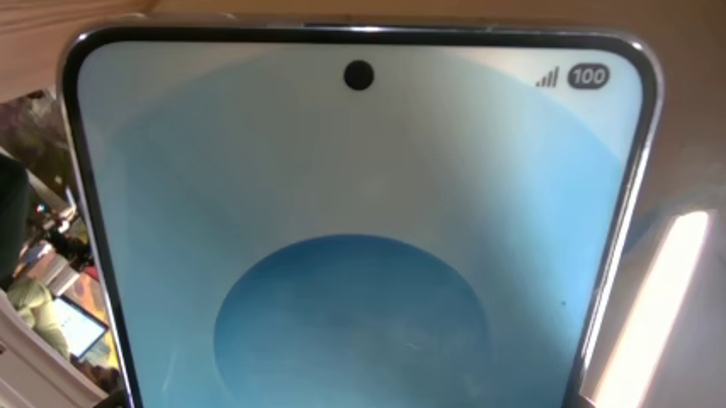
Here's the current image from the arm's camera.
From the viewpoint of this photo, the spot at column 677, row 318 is 266.1 cm away.
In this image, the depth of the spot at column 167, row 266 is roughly 7.7 cm.
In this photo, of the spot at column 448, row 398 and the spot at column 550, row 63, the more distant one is the spot at column 448, row 398.
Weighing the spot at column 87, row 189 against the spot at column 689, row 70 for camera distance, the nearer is the spot at column 87, row 189.
